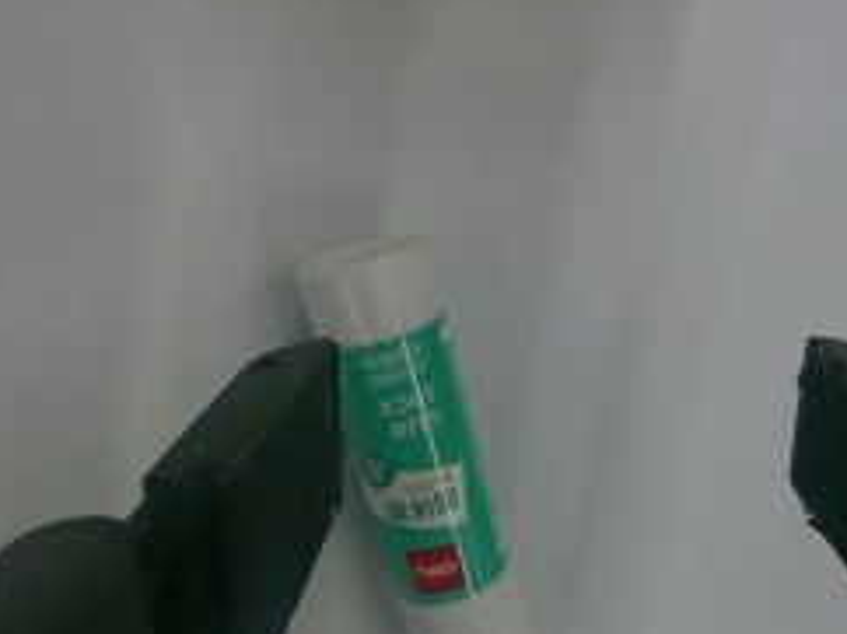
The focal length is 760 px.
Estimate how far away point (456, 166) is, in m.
0.16
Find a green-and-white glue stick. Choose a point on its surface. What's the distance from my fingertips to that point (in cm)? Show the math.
Where the fingertips would meet: at (562, 389), depth ≈ 11.2 cm
Green-and-white glue stick: at (421, 457), depth ≈ 13.9 cm
Ahead = object depth - fingertip depth = 13.9 - 11.2 = 2.7 cm
Right of the fingertips ≈ -2.4 cm
Down from the fingertips ≈ 1.4 cm
Total distance = sqrt(ahead^2 + right^2 + down^2) = sqrt(2.7^2 + (-2.4)^2 + 1.4^2) = 3.9 cm
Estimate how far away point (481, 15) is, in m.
0.15
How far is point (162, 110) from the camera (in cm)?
13.1
